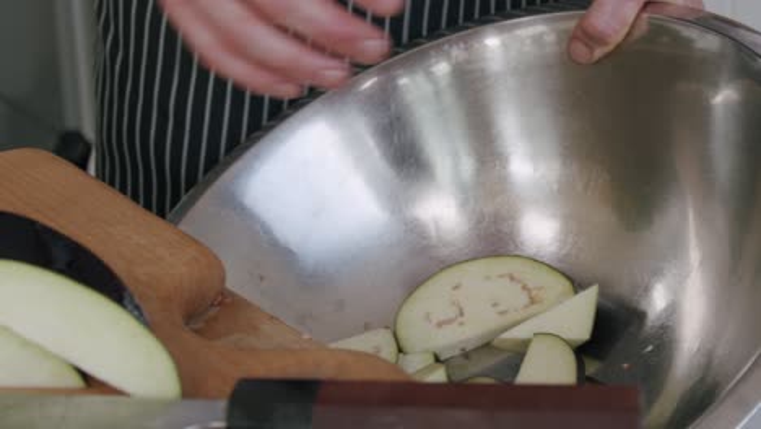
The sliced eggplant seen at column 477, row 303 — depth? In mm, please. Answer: 1111mm
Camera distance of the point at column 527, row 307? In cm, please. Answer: 110.8cm
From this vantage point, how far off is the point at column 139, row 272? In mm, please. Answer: 994mm
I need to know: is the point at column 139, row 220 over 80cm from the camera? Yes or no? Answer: yes
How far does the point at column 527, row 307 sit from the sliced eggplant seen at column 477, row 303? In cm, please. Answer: 2.9cm
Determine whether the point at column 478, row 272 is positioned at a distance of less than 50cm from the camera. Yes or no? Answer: no
